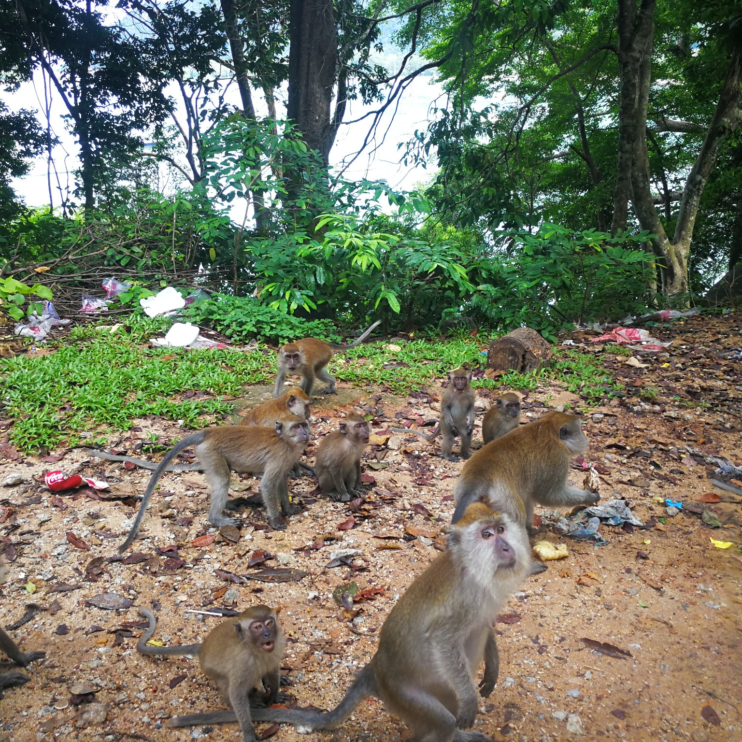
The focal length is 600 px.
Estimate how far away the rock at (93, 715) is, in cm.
276.4
